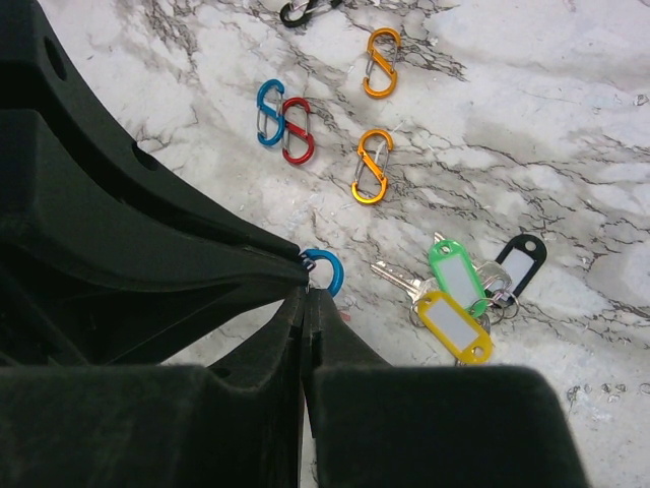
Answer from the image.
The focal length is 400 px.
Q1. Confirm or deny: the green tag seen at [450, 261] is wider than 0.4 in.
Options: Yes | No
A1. Yes

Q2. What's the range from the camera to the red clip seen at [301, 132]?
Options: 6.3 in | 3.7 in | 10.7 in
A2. 10.7 in

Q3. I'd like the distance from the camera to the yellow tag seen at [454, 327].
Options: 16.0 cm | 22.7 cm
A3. 22.7 cm

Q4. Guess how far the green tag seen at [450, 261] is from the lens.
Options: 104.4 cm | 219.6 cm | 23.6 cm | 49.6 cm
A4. 23.6 cm

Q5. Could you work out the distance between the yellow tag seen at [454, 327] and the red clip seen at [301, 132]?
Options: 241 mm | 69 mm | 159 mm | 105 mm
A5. 159 mm

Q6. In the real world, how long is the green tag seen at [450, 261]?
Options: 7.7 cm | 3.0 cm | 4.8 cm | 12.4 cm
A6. 4.8 cm

